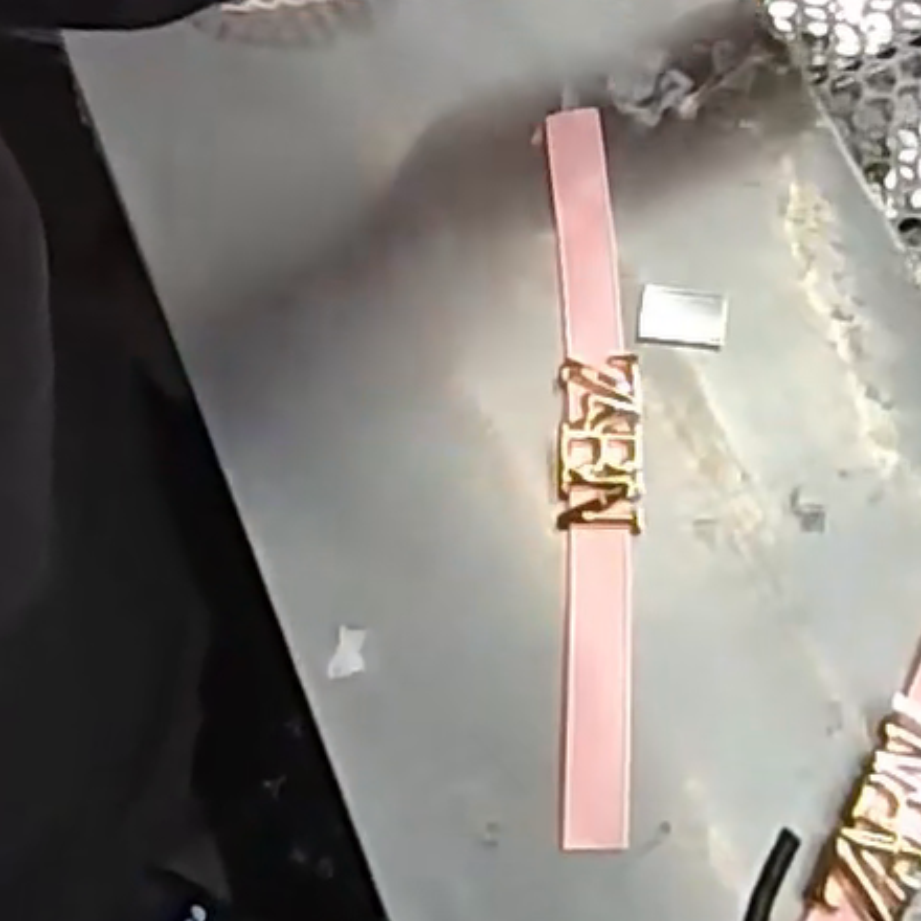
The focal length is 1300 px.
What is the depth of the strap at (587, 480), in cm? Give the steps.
Opposite edges: (591, 106), (605, 855)
Actual size: about 25.7 cm
Size in pixels = sqrt((605 - 591)^2 + (855 - 106)^2) = 749 px
Depth = focal length * actual size / size in pixels = 1300 * 25.7 / 749 = 44.6 cm
